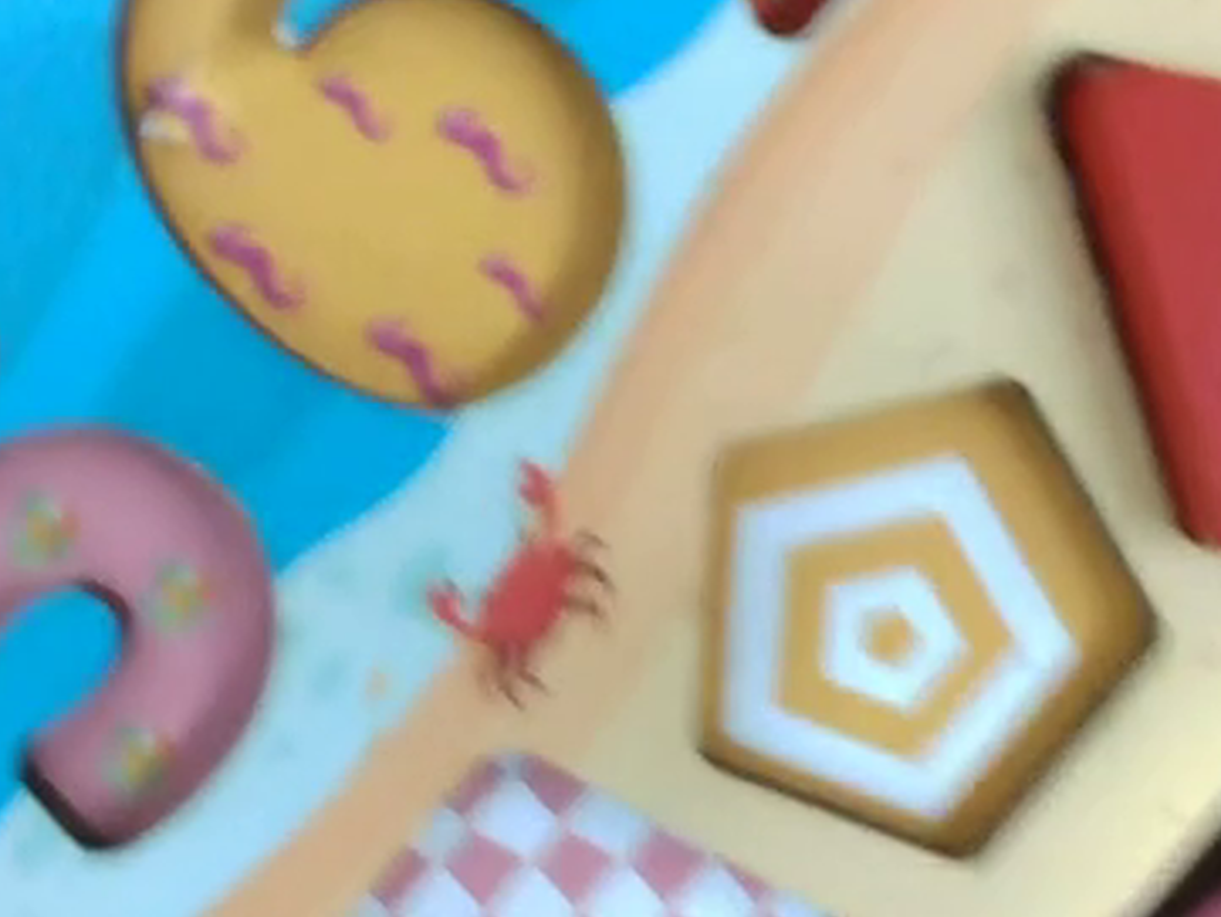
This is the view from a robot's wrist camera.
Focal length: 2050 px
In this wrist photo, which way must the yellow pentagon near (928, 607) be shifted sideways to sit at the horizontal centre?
left

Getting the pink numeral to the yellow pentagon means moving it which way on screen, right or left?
right

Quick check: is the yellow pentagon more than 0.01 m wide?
yes

